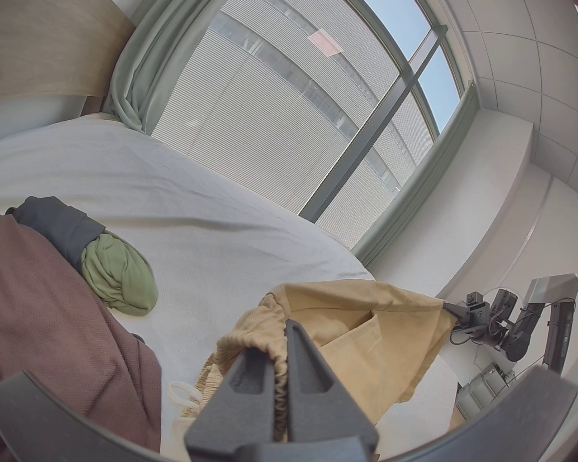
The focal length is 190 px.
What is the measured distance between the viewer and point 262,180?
1.310 metres

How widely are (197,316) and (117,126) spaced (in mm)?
925

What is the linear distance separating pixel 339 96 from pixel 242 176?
3.072ft

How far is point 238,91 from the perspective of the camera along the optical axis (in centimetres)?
91.4

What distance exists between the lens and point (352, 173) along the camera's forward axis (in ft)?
4.843

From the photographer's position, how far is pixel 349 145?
143.2 cm

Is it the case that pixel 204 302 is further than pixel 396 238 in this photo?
No

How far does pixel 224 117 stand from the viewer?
96.9 cm

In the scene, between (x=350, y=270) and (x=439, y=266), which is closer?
(x=350, y=270)

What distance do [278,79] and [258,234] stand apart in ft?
3.324

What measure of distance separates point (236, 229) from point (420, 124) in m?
2.112

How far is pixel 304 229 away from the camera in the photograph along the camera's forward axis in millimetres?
1171

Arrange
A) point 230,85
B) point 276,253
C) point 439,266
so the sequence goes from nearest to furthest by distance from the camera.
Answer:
point 276,253, point 230,85, point 439,266

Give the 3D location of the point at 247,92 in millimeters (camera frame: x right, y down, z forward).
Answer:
(-237, -838, 938)

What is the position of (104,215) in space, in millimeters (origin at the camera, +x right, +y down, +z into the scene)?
(-349, -28, 255)

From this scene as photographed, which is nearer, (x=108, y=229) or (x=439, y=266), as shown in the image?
(x=108, y=229)

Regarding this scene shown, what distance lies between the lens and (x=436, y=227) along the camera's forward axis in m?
1.702

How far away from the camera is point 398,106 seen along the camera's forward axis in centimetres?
123.6

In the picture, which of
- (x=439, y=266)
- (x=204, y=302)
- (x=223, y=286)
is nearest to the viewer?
(x=204, y=302)

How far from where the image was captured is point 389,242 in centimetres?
195.0

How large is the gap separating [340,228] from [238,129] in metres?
1.229

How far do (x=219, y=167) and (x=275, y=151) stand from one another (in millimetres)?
398

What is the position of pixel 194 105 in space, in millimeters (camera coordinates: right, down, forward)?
(-532, -725, 854)
